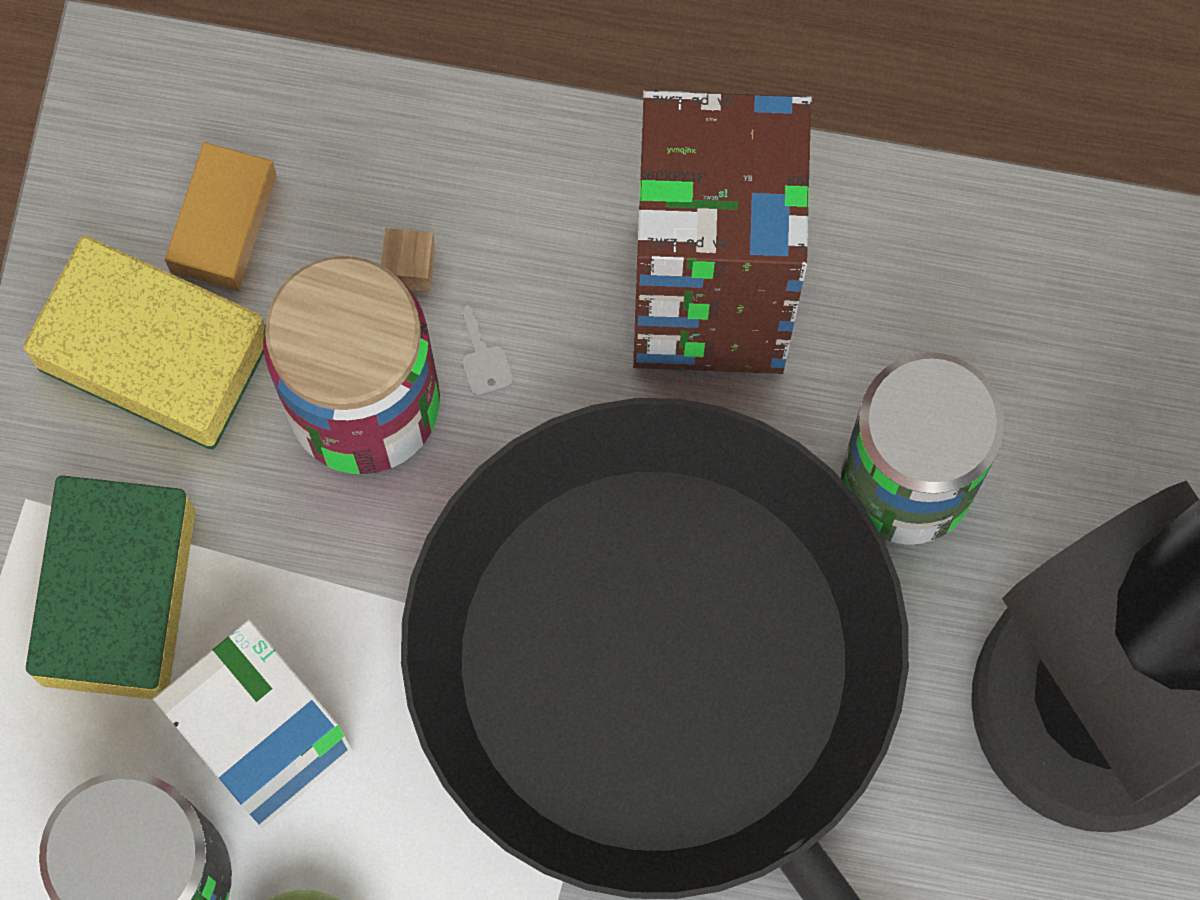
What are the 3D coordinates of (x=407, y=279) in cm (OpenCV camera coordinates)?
(-9.5, -8.4, 153.8)

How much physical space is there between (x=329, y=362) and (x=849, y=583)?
0.919 feet

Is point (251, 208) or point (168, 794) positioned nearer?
point (168, 794)

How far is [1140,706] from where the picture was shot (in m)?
1.301

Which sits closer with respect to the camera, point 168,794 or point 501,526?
point 168,794

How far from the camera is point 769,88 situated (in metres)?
2.490

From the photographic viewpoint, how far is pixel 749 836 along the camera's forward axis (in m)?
1.478

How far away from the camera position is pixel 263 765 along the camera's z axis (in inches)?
55.39

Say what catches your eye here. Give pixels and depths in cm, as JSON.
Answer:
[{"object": "cube", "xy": [410, 257], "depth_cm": 153.5}, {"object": "can", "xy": [923, 445], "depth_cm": 141.1}]

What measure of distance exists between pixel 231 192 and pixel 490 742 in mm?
302

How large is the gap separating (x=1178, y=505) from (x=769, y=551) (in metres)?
0.259

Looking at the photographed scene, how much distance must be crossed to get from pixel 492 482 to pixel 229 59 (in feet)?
0.885

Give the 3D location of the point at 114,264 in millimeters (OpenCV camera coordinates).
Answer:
(-237, -90, 1517)

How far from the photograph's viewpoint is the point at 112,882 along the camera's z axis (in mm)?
1376

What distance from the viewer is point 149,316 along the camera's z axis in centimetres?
151.0

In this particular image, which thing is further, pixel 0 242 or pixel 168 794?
pixel 0 242

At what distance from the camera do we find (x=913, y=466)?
55.47 inches

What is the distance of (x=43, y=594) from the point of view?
4.848 feet
